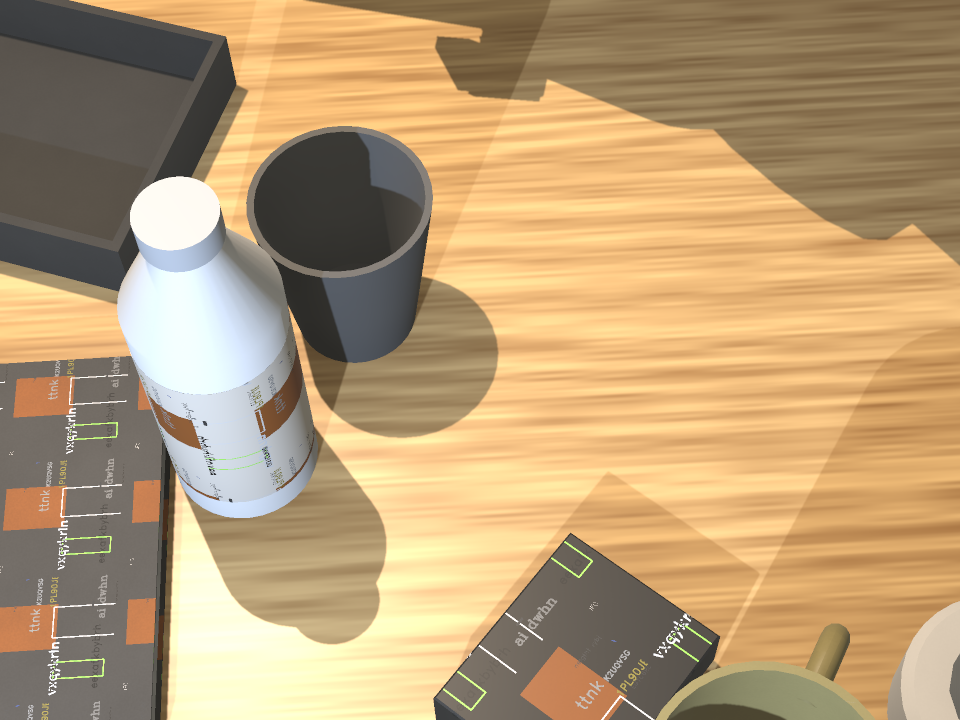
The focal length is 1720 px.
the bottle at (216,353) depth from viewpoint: 0.597 meters.
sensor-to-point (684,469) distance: 0.710 meters.
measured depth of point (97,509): 0.685 meters.
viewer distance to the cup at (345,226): 0.742 meters.
